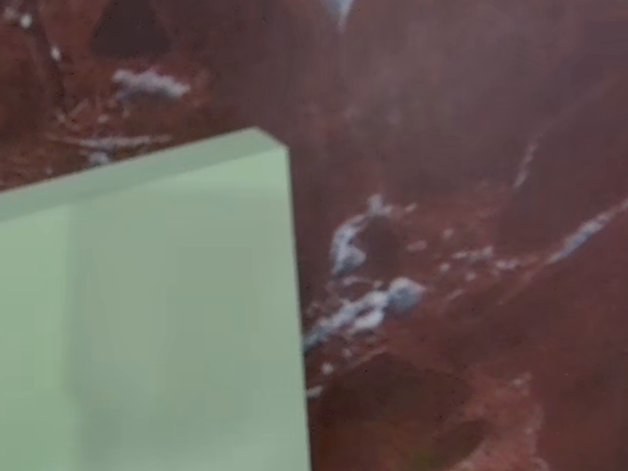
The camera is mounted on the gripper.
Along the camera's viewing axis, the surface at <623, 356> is 13 centimetres out.
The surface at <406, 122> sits 10 centimetres from the camera.
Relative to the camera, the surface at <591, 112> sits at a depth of 11 centimetres.
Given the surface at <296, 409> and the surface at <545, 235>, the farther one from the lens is the surface at <545, 235>.
